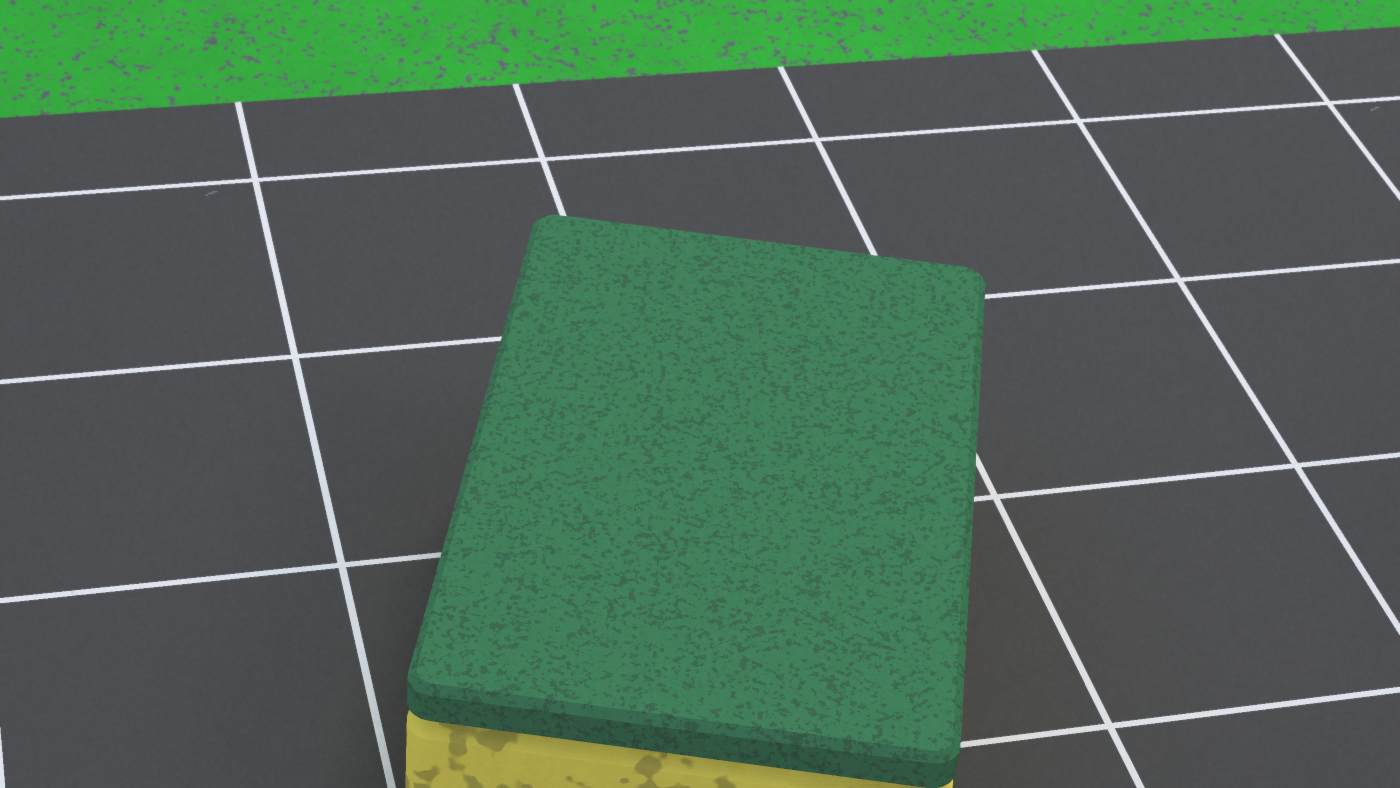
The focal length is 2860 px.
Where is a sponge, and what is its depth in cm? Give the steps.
Location: (709, 523)
Opposite edges: (456, 500), (971, 527)
Size in pixels = √((971 − 456)² + (527 − 500)²) = 516 px
True size ≈ 6.4 cm
Distance from the camera = focal length × true size ÷ size in pixels = 2860 × 6.4 ÷ 516 = 35.5 cm
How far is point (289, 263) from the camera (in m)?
0.455
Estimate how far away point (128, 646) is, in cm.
38.4
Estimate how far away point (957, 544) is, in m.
0.353
